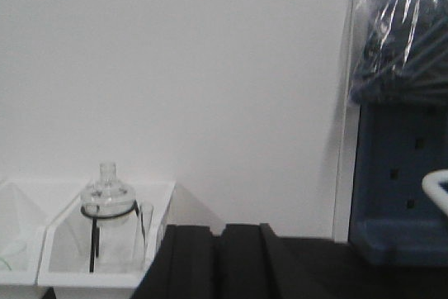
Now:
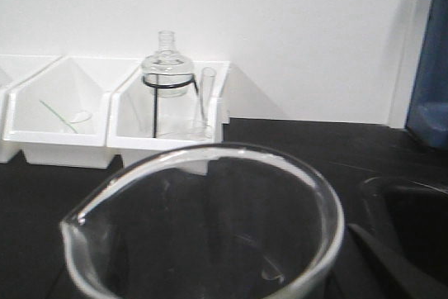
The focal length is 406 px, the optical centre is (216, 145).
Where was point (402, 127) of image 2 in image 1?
[345, 241]
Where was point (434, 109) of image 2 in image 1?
[372, 225]
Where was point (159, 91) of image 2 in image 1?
[98, 221]
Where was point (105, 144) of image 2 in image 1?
[35, 283]
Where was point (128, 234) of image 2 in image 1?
out of view
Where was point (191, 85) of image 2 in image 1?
[133, 213]
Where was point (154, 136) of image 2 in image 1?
[91, 268]
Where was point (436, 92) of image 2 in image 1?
[373, 209]
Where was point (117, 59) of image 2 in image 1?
[61, 181]
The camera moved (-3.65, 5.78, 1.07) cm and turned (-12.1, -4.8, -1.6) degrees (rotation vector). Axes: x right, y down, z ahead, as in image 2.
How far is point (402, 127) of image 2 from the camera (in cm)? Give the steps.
Same point in image 1: (345, 241)
Lens distortion: small
Without the rotation = (345, 241) rotated by (12.1, 4.8, 1.6) degrees = (378, 159)
Parallax in y = 159 − 127 = 32 px
Pixels from centre = 159 − 145 = 14 px
Depth = (focal length × move down − pixels from centre × move ahead) ÷ parallax = (406 × 5.78 − 14 × 1.07) ÷ 32 = (2346.68 − 14.98) ÷ 32 = 2331.7 ÷ 32 = 72.9 cm
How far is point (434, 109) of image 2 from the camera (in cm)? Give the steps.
Same point in image 1: (372, 225)
Lens distortion: small
Without the rotation = (372, 225) rotated by (12.1, 4.8, 1.6) degrees = (408, 144)
Parallax in y = 144 − 109 = 35 px
Pixels from centre = 144 − 145 = -1 px
Depth = (focal length × move down − pixels from centre × move ahead) ÷ parallax = (406 × 5.78 − (-1) × 1.07) ÷ 35 = (2346.68 − (-1.07)) ÷ 35 = 2347.75 ÷ 35 = 67.1 cm
